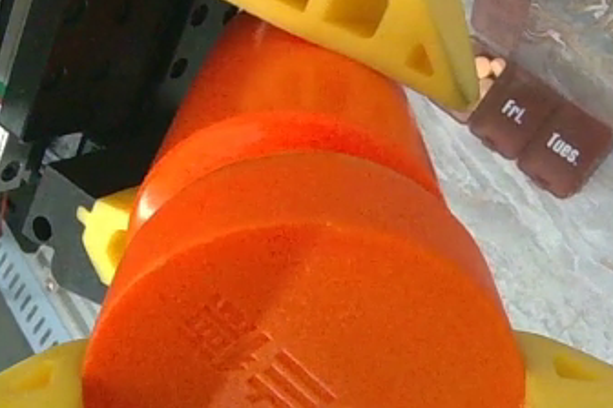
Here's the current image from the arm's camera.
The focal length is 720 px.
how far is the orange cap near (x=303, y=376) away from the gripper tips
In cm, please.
1.8 cm
